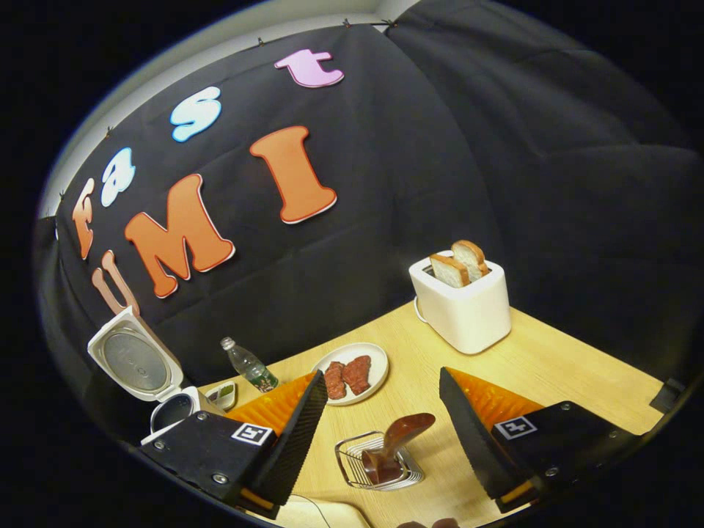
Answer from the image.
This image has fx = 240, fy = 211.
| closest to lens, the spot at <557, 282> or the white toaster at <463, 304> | the white toaster at <463, 304> |
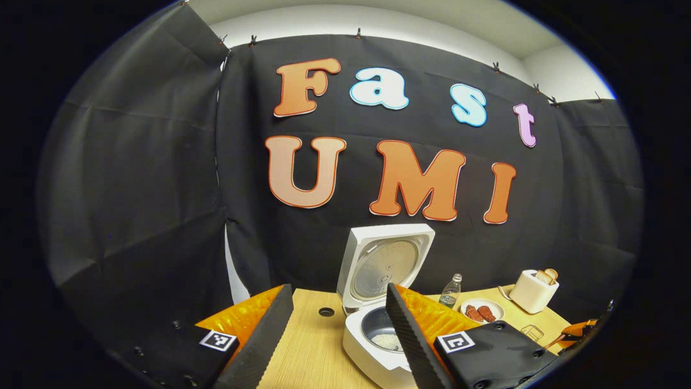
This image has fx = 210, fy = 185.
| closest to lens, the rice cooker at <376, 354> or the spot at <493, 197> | the rice cooker at <376, 354> |
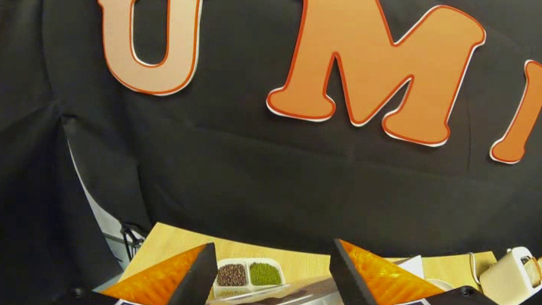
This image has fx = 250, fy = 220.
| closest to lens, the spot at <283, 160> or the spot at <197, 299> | the spot at <197, 299> |
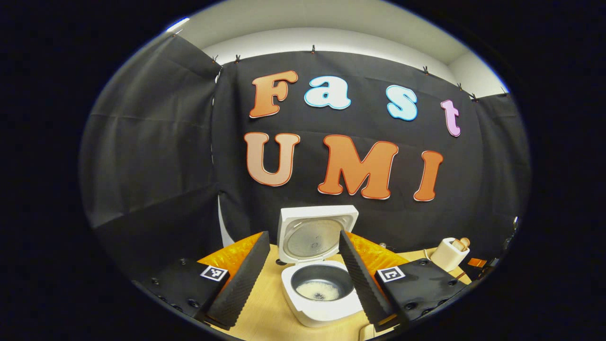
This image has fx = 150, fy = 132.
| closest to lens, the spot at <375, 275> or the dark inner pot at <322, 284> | the spot at <375, 275> |
